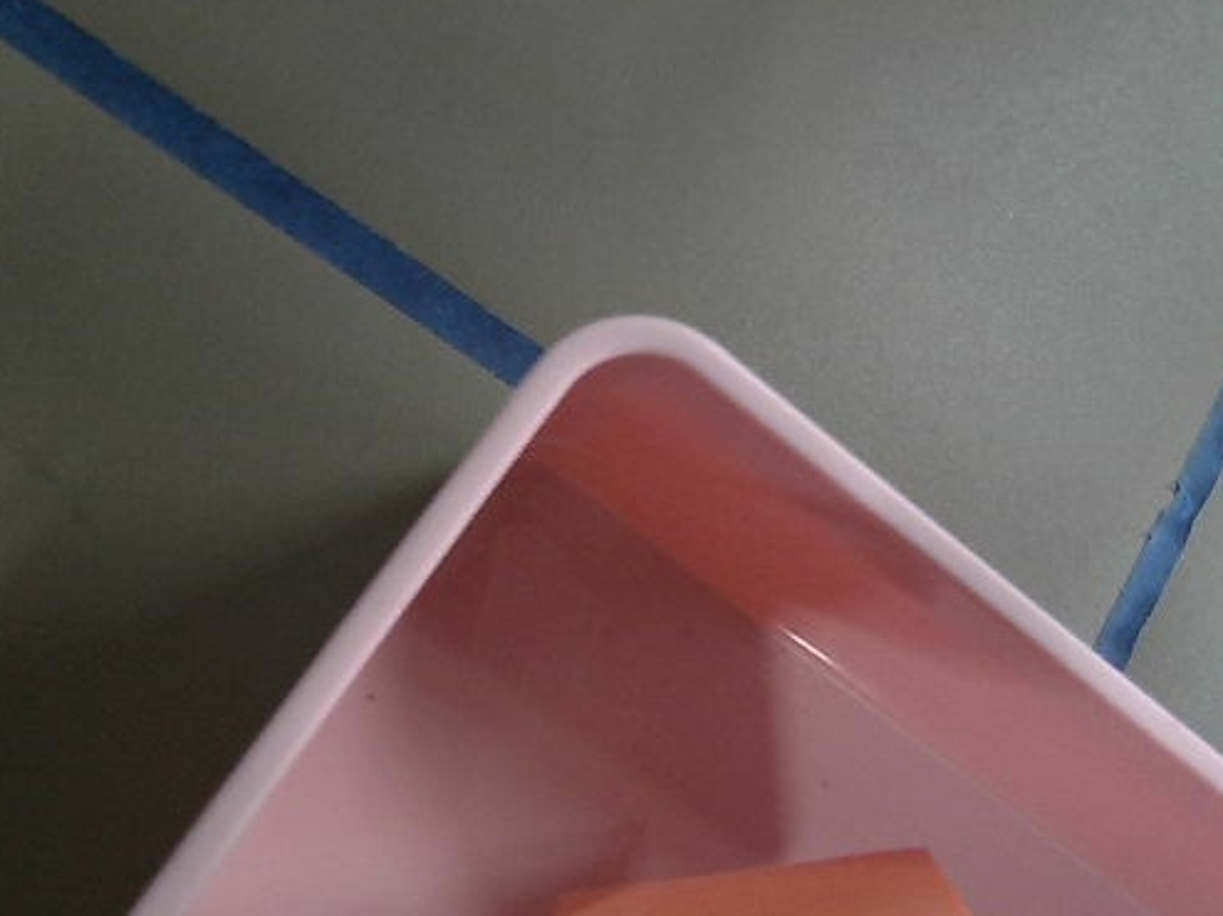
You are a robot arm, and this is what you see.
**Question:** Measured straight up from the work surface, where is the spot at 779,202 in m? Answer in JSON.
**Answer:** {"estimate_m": 0.000}

